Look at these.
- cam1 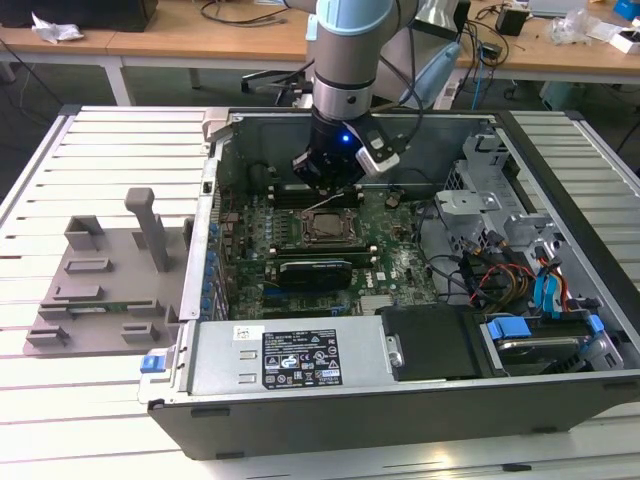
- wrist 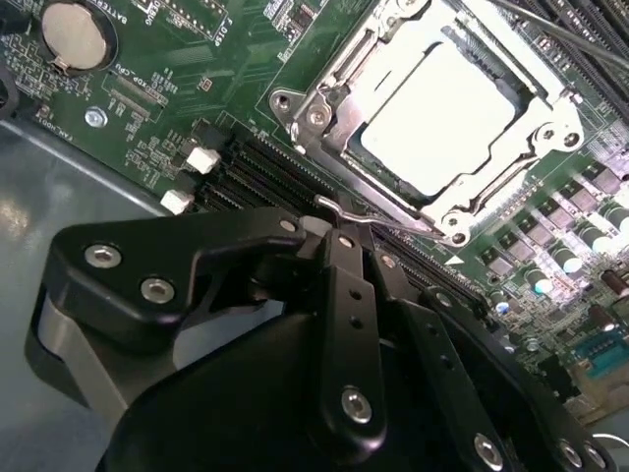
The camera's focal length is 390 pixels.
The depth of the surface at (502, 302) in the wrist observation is 18 cm.
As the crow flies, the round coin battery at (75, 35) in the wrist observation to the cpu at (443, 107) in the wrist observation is 13 cm.
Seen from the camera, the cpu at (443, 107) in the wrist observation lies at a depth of 14 cm.
